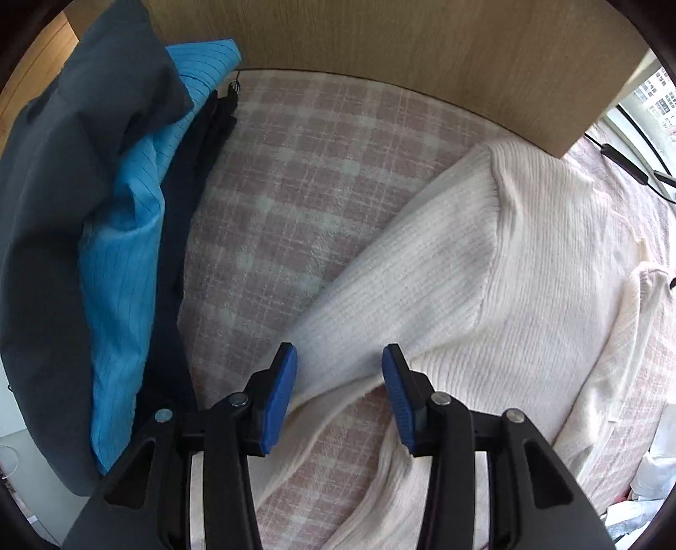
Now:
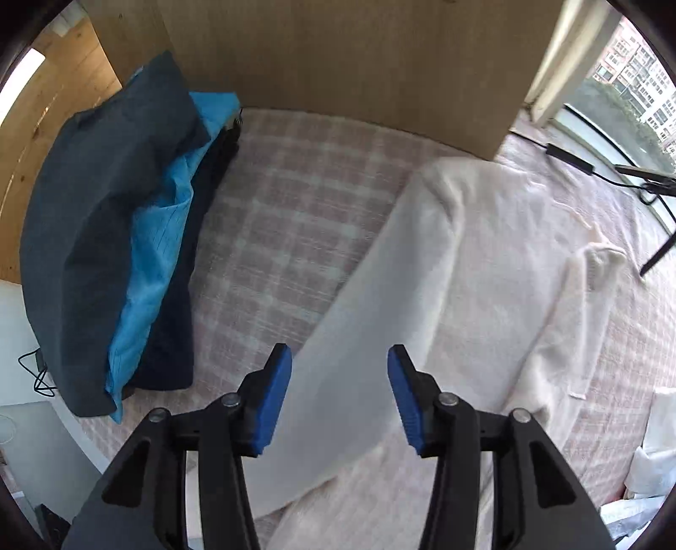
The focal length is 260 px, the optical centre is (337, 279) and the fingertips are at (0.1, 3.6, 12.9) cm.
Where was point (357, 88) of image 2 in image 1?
[403, 51]
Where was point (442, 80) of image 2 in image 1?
[518, 59]
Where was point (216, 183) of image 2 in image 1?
[206, 169]
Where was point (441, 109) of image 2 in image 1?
[511, 91]
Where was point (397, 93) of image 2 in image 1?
[459, 63]
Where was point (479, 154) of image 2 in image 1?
[549, 150]
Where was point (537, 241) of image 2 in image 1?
[600, 260]
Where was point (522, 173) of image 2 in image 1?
[586, 178]
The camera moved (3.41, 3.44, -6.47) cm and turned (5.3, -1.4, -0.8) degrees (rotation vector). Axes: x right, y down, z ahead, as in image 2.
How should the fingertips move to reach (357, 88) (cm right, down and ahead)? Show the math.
Match in image 1: (403, 51)
Lens distortion: too large to triangulate
Estimated depth ≈ 21.5 cm
Right of the camera ≈ 2.1 cm
Down from the camera ≈ -19.8 cm
Offset = (right, down, depth) - fingertips = (2.1, -19.8, 21.5) - (0.1, 3.6, 12.9) = (2.0, -23.4, 8.6) cm
Between the fingers? no
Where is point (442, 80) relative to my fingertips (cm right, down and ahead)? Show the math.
Match in image 1: (518, 59)
Lens distortion: too large to triangulate
Estimated depth ≈ 17.3 cm
Right of the camera ≈ 9.8 cm
Down from the camera ≈ -18.4 cm
Offset = (right, down, depth) - fingertips = (9.8, -18.4, 17.3) - (0.1, 3.6, 12.9) = (9.7, -22.0, 4.4) cm
Between the fingers? no
